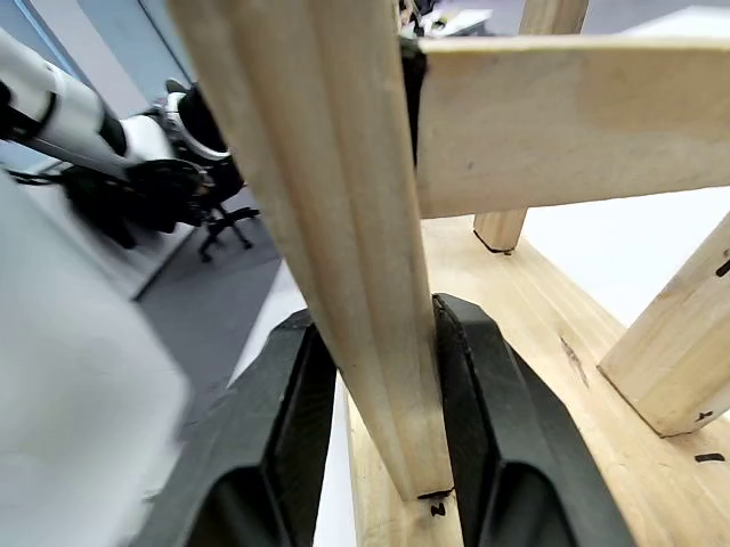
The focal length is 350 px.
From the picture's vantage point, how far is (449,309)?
0.265ft

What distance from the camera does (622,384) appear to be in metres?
0.152

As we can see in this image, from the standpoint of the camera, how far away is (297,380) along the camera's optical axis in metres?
0.065

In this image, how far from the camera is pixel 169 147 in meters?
0.345

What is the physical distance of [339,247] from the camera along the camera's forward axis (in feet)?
0.201

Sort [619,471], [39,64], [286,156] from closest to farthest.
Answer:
[286,156], [619,471], [39,64]

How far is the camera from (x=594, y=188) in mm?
75

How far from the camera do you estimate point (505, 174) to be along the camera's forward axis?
0.070 m

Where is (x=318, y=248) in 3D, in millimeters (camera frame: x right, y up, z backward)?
(-10, 7, -61)

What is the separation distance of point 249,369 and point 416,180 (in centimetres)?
4.9

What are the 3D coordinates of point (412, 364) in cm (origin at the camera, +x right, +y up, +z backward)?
(0.9, -1.7, -8.1)

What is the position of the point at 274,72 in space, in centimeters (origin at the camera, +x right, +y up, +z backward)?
(-1.4, 3.0, -4.7)

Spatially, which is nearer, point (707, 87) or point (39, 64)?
point (707, 87)

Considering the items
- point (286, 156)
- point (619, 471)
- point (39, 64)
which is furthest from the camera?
point (39, 64)

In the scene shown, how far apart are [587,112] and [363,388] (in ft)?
0.241

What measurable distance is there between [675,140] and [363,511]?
0.496 ft

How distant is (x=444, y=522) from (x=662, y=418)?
95 mm

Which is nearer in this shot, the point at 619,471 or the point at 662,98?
the point at 662,98

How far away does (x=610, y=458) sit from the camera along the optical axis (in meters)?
0.134

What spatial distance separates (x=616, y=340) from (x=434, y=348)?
0.144 m

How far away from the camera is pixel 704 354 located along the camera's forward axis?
123 mm

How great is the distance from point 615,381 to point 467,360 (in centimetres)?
12.8

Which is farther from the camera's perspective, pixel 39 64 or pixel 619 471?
pixel 39 64
